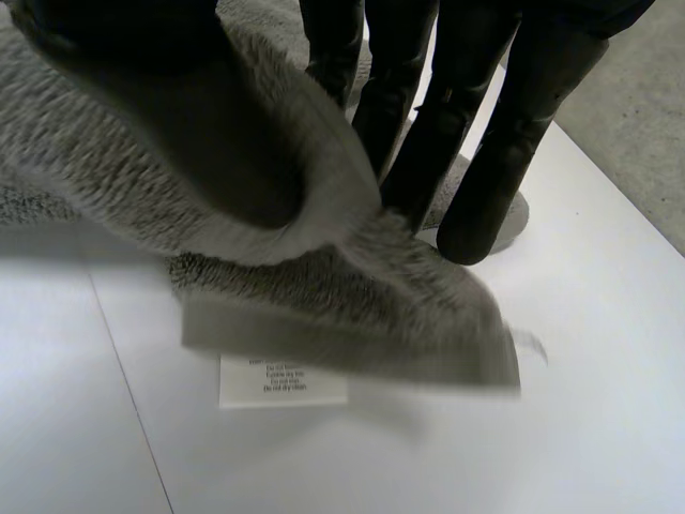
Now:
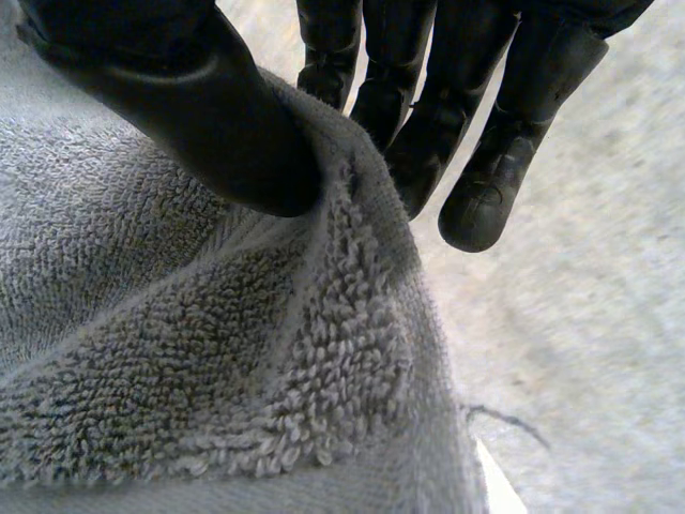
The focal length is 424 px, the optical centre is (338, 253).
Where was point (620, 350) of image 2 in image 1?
out of view
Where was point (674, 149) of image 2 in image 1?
out of view
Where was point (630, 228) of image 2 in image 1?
out of view
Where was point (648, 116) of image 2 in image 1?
out of view
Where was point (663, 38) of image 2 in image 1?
out of view
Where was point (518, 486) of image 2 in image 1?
out of view
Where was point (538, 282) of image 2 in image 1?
out of view
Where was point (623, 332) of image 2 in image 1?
out of view
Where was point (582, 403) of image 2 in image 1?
out of view
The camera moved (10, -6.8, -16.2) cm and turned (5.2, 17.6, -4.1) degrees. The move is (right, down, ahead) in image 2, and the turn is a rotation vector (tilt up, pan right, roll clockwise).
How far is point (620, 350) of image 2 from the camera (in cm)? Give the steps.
In image 1: out of view, so can't triangulate
Depth by eye ≈ 55.1 cm
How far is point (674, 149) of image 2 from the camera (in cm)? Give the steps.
In image 1: out of view, so can't triangulate
Depth by eye ≈ 50.5 cm
